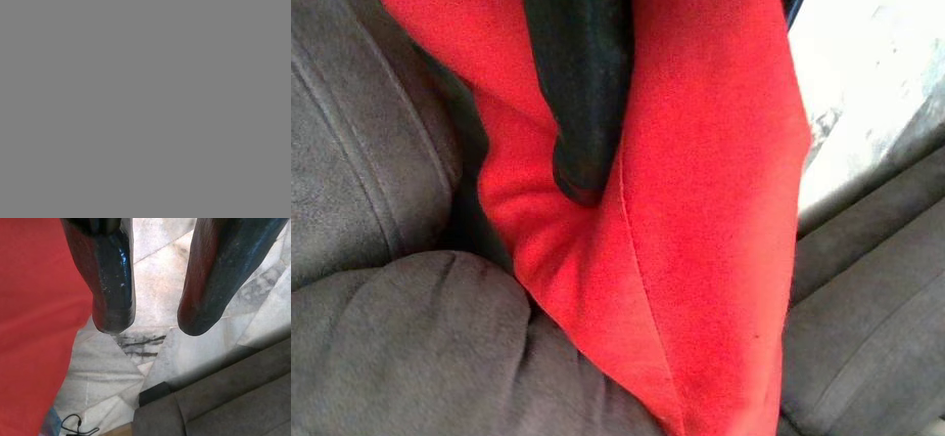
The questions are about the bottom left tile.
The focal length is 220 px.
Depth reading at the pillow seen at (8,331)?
260 millimeters from the camera.

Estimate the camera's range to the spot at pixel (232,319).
Depth: 786 millimeters.

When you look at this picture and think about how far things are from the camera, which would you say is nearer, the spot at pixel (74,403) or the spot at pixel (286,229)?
The spot at pixel (286,229) is nearer.

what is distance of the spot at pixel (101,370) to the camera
Looks like 803 millimeters.

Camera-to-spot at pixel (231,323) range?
It's about 796 millimeters away.

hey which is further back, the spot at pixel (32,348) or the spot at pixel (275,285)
My answer is the spot at pixel (275,285).

